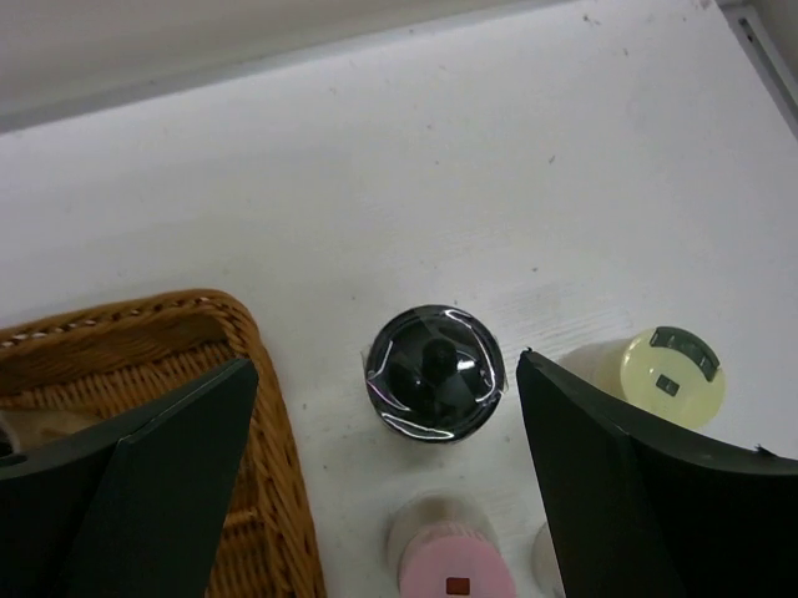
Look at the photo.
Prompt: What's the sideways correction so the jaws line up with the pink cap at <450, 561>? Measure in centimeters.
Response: 2.5 cm right

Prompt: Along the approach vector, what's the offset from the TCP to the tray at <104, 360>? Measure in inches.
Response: 3.4 in

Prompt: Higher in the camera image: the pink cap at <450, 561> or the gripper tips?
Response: the gripper tips

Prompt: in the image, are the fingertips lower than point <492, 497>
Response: no

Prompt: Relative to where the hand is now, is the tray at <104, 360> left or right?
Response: left

